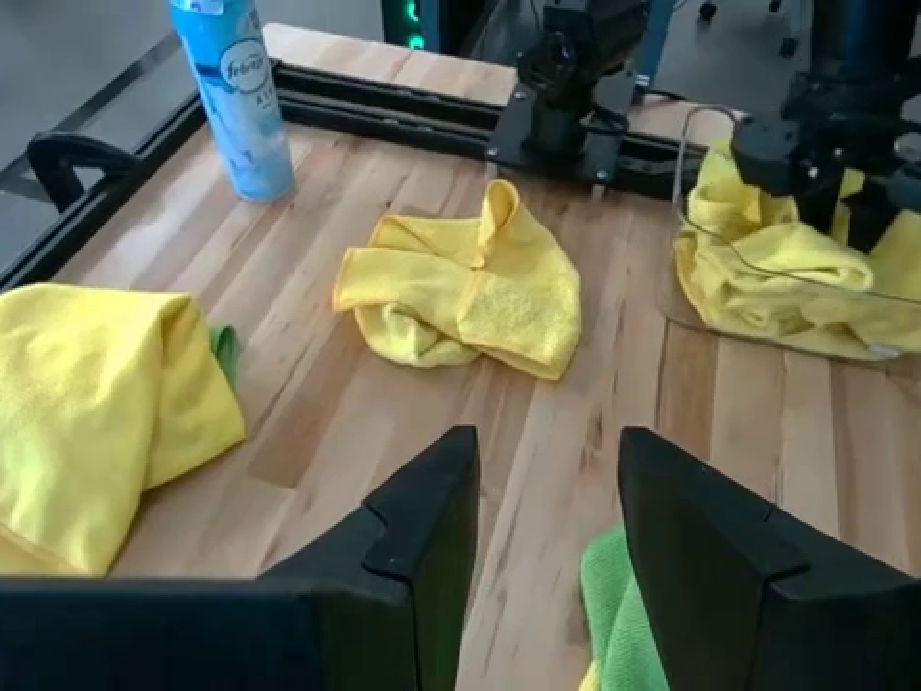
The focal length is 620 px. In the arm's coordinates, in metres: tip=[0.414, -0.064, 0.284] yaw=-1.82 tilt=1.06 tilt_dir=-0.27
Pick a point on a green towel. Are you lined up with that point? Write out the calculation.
Green towel: pixel (624, 649)
Spot straight below the gripper: below the image
Error right in the image ≈ 0.066 m
Error up in the image ≈ 0.035 m
Image right, in the arm's axes = (cos(yaw), sin(yaw)) = (cos(-1.82), sin(-1.82)) = (-0.247, -0.969)
Image up, in the arm's axes = (-sin(yaw), cos(yaw)) = (0.969, -0.247)
Move = error right * image right + error up * image up = 0.066 * (-0.247, -0.969) + 0.035 * (0.969, -0.247) = (0.018, -0.073) m
New position = tip + move = (0.414, -0.064) + (0.018, -0.073) = (0.432, -0.137) m
Length of the move = sqrt(0.018^2 + (-0.073)^2) = 0.075 m
Lined up (within 0.02 m)? 0.075 >= 0.02, so no
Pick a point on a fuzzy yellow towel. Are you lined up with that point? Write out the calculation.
Fuzzy yellow towel: pixel (826, 315)
Spot straight below the gripper: below the image
Error right in the image ≈ 0.250 m
Error up in the image ≈ 0.272 m
Image right, in the arm's axes = (cos(yaw), sin(yaw)) = (cos(-1.82), sin(-1.82)) = (-0.247, -0.969)
Image up, in the arm's axes = (-sin(yaw), cos(yaw)) = (0.969, -0.247)
Move = error right * image right + error up * image up = 0.250 * (-0.247, -0.969) + 0.272 * (0.969, -0.247) = (0.202, -0.309) m
New position = tip + move = (0.414, -0.064) + (0.202, -0.309) = (0.616, -0.373) m
Length of the move = sqrt(0.202^2 + (-0.309)^2) = 0.369 m
Lined up (within 0.02 m)? 0.369 >= 0.02, so no
